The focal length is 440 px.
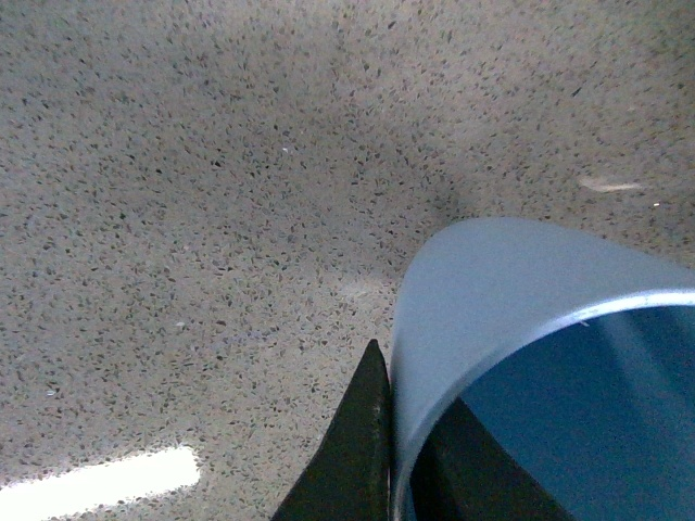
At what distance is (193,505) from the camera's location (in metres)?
0.205

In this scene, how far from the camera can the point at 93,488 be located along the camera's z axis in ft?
0.657

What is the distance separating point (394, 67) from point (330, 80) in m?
0.030

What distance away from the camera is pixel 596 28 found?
0.200 metres

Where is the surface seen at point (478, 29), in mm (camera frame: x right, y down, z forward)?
(60, -108, 196)

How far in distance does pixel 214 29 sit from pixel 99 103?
59 mm

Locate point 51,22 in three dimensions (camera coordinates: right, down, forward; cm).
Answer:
(-12.4, -10.3, 18.0)

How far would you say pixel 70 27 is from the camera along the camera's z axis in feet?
0.594

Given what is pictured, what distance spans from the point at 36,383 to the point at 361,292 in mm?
152

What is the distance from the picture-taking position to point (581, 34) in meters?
0.200

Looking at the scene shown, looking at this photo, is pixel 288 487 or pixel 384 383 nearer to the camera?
pixel 384 383

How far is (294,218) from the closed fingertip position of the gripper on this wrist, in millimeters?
109

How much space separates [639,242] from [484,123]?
0.316ft

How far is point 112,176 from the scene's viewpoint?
187 millimetres

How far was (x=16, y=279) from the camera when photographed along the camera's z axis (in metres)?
0.187

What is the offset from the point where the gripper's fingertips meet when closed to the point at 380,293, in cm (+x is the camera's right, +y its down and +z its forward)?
(0.7, -0.9, 10.1)

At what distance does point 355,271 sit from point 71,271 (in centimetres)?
12.6

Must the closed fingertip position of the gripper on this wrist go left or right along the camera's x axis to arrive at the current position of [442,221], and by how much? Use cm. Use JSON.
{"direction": "right", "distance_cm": 3.5}

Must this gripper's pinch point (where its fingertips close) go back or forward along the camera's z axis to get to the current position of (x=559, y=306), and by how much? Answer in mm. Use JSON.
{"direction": "back", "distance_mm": 38}

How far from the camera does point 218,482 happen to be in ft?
0.673

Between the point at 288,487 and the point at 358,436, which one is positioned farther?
the point at 288,487

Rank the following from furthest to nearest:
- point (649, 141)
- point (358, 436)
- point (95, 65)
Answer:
point (649, 141) > point (95, 65) > point (358, 436)

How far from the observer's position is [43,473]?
197mm

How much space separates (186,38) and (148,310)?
0.120 metres

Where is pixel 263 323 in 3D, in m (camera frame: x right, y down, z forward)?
(-0.039, 0.026, 0.199)

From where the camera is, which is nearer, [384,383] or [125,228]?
[384,383]

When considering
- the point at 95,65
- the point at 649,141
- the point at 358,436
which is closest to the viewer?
the point at 358,436
